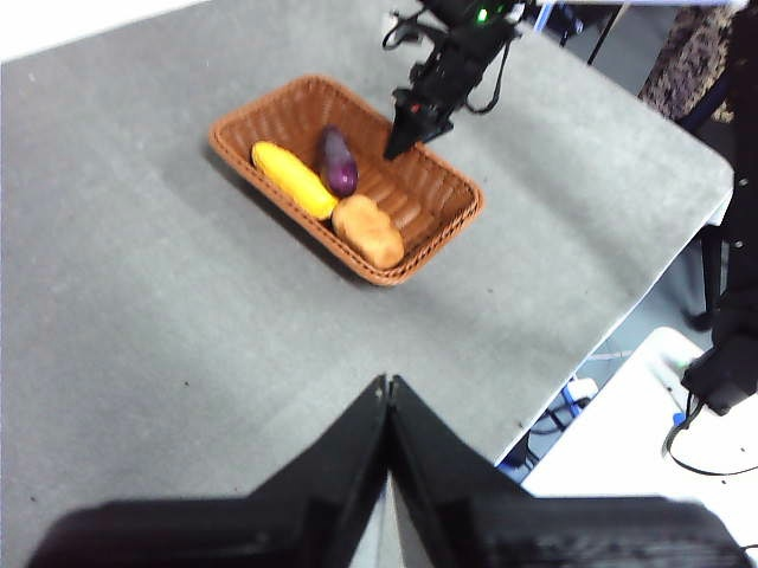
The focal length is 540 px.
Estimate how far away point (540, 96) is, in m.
0.854
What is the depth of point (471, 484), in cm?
8.1
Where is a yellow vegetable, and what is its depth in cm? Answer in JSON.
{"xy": [277, 162], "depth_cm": 61.4}
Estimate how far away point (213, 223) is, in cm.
61.3
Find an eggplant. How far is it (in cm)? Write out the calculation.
Pixel: (338, 162)
Edges: (321, 163), (354, 158)
Size in pixels = √((354 - 321)² + (163 - 158)²) = 33 px
Real size ≈ 3.8 cm
Distance from the camera = focal length × real size / size in pixels = 540 × 3.8 / 33 = 62.2 cm
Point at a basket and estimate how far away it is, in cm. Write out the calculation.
Pixel: (430, 201)
Edges: (261, 97), (439, 249)
Size in pixels = √((439 - 261)² + (249 - 97)²) = 234 px
Real size ≈ 28.3 cm
Distance from the camera = focal length × real size / size in pixels = 540 × 28.3 / 234 = 65.3 cm
